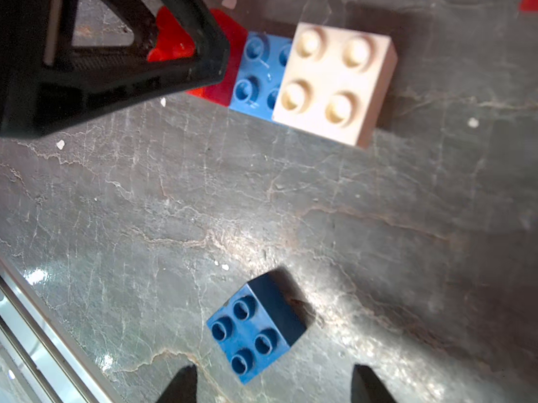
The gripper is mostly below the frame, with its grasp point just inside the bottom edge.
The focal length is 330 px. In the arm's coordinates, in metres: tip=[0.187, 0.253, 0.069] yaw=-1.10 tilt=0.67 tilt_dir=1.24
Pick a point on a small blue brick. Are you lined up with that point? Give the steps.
Small blue brick: pixel (256, 328)
Where the gripper would land, going straight down: (335, 324)
Gap right in the picture ≈ -0.028 m
Gap up in the picture ≈ 0.000 m
Picture right, in the arm's axes = (cos(yaw), sin(yaw)) = (cos(-1.10), sin(-1.10)) = (0.454, -0.891)
Picture up, in the arm's axes = (-sin(yaw), cos(yaw)) = (0.891, 0.454)
Move = gap right × picture right + gap up × picture up = -0.028 × (0.454, -0.891) + 0.000 × (0.891, 0.454) = (-0.013, 0.025) m
Target = tip + move = (0.187, 0.253) + (-0.013, 0.025) = (0.174, 0.278) m
Length of the move = √((-0.013)² + 0.025²) = 0.028 m
Lined up (within 0.02 m)? 0.028 ≥ 0.02, so no
